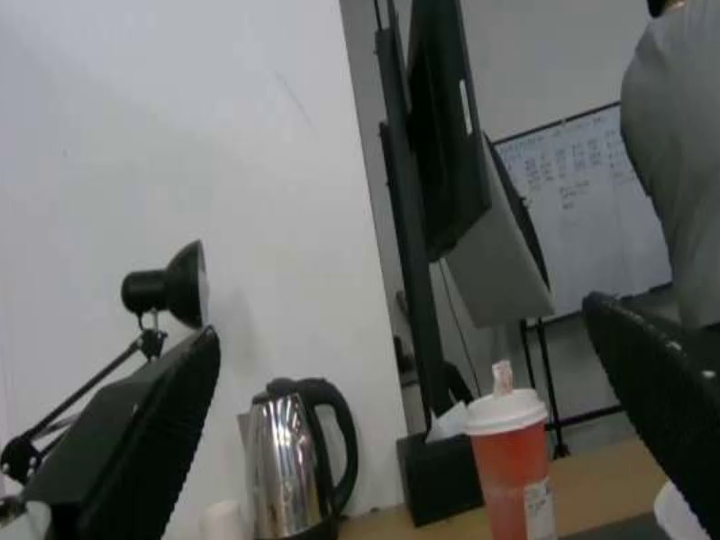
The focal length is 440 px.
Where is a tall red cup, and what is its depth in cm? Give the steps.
Location: (507, 420)
Edge pixels: (480, 482), (548, 475)
Span in the image = √((548 − 480)² + (482 − 475)²) = 68 px
True span ≈ 6.8 cm
Depth = focal length × true span ÷ span in the image = 440 × 6.8 ÷ 68 = 44.0 cm
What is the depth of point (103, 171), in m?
0.96
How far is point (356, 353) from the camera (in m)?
0.92
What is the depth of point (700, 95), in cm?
113.6
